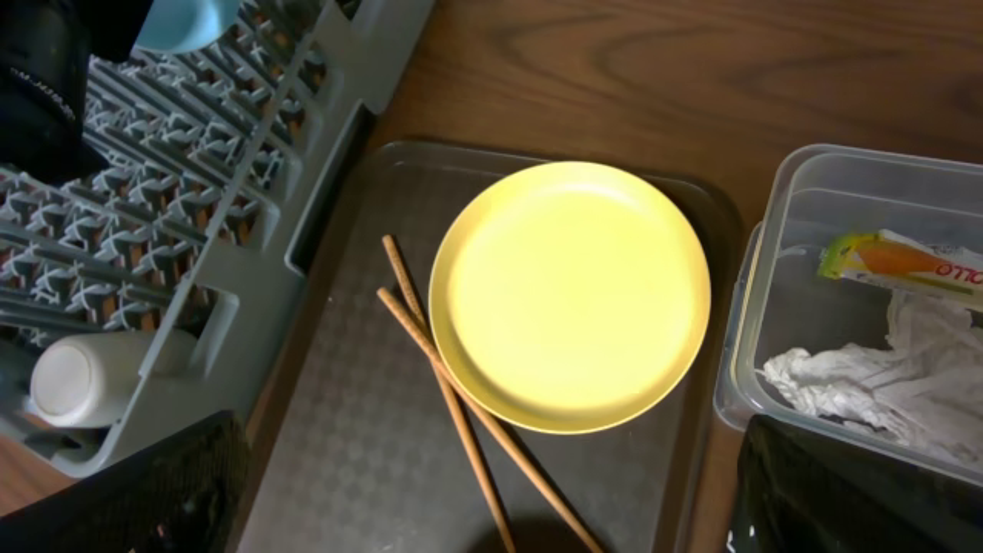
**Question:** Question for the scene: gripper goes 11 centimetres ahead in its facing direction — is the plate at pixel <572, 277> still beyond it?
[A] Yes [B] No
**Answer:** A

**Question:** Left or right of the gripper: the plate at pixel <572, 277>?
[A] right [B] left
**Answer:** A

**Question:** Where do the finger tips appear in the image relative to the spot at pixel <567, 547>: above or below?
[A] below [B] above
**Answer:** B

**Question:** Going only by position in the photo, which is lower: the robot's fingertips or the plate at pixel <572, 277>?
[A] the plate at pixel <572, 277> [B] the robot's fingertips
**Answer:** B

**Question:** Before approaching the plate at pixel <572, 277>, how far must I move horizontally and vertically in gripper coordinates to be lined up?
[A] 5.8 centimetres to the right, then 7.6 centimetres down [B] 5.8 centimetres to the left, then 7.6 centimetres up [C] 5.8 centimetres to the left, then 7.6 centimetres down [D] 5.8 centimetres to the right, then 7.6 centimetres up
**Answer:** A

